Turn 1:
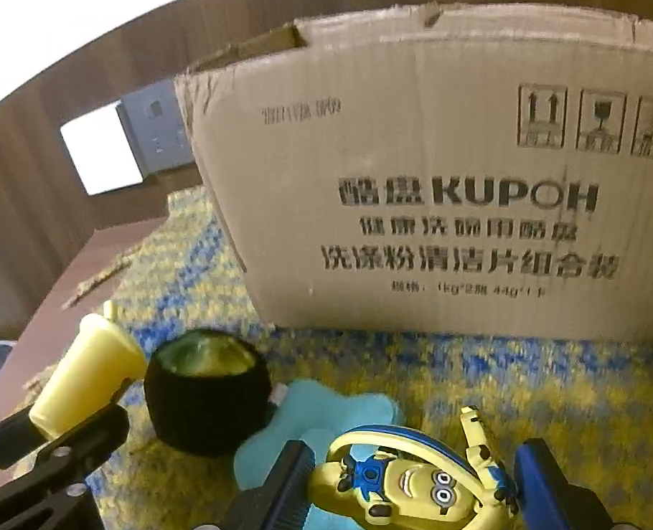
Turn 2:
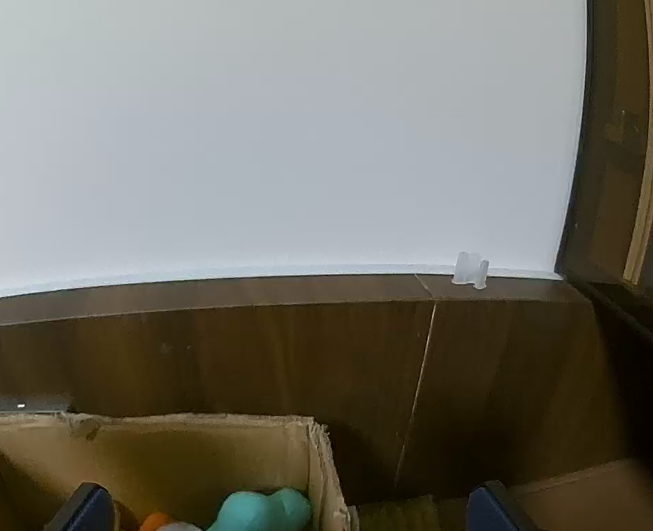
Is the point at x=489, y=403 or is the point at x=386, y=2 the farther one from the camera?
the point at x=489, y=403
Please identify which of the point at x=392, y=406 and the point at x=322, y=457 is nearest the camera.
the point at x=322, y=457
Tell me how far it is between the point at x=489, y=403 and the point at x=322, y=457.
17.0 centimetres
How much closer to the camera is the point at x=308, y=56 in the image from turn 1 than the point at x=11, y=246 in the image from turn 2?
8.7 centimetres
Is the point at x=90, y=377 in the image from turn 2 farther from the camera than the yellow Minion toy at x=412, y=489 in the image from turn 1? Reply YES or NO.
YES
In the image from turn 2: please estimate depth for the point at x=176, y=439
21.6 centimetres
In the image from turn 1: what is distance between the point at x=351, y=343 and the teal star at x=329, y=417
6.2 centimetres
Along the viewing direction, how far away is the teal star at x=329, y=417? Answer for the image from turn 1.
17.7 centimetres
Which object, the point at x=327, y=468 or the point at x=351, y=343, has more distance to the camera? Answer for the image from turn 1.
the point at x=351, y=343
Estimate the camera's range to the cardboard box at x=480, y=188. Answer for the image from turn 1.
16.0 centimetres
